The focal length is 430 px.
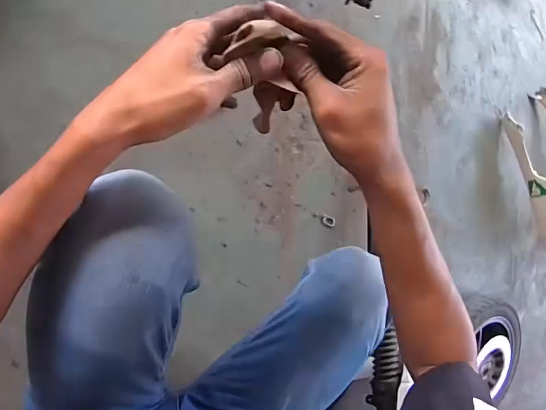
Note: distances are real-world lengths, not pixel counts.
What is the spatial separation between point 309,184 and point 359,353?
1.349 feet

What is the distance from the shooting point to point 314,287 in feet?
1.844

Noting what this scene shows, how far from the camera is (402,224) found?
338 millimetres

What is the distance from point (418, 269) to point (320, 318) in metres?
0.214

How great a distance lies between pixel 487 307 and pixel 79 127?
1.192m

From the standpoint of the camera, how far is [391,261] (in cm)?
37.0

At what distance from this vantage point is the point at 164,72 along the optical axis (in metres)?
0.261

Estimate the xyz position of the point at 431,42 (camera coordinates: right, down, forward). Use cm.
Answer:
(45.5, -44.0, 108.0)

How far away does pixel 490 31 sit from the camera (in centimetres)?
125.0

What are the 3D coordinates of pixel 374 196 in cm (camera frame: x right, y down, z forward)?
(8.1, -0.5, 33.6)

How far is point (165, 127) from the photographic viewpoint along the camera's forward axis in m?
0.266

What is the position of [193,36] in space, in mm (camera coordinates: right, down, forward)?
(-54, -113, 268)

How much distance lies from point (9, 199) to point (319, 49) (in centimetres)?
25.6

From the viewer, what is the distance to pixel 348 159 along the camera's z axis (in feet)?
1.040

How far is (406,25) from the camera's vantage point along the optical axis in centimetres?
103.9

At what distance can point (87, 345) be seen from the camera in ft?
1.072
